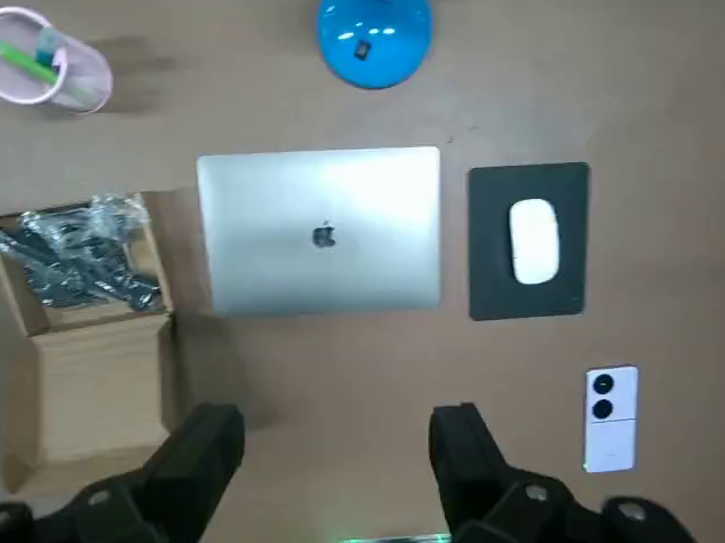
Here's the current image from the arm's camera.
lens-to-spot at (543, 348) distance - 62.4 cm
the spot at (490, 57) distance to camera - 54.9 cm
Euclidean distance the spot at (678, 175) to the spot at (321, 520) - 70.8 cm
